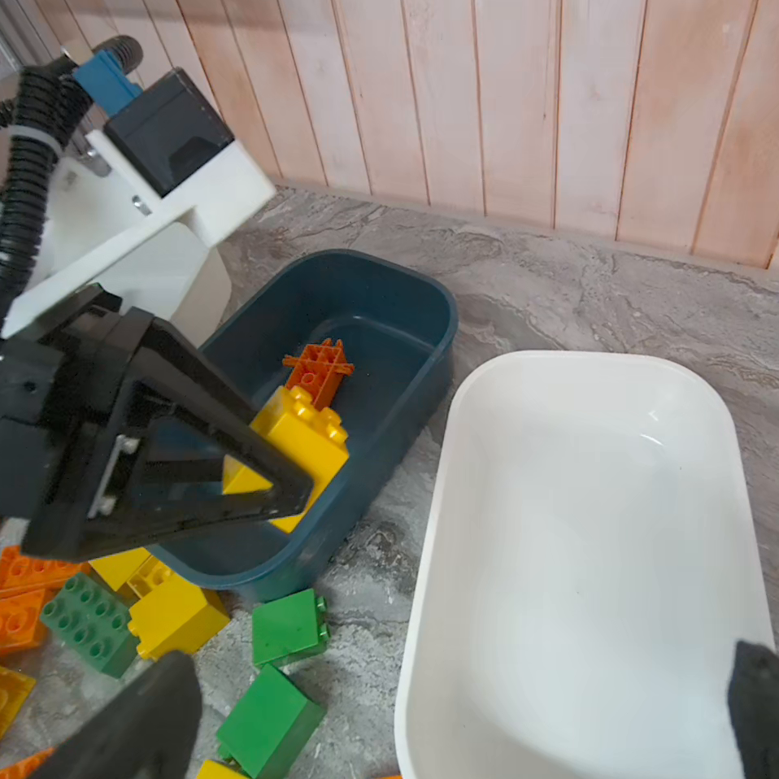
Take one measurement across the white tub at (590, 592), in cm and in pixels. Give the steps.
True span ≈ 16.5 cm
Opposite edges: (413, 604), (769, 617)
Span in the image = √((769 - 413)² + (617 - 604)²) = 356 px
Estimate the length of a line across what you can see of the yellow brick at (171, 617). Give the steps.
True span ≈ 4.3 cm
Opposite edges: (150, 592), (198, 649)
Span in the image = √((198 - 150)² + (649 - 592)²) = 75 px
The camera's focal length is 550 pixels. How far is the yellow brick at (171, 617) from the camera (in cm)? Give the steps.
Depth = focal length × true span / span in the image = 550 × 4.3 / 75 = 31.5 cm
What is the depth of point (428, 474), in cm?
39.0
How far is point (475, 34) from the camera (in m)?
0.476
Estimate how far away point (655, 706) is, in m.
0.286
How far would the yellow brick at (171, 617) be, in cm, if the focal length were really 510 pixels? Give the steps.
Depth = focal length × true span / span in the image = 510 × 4.3 / 75 = 29.2 cm
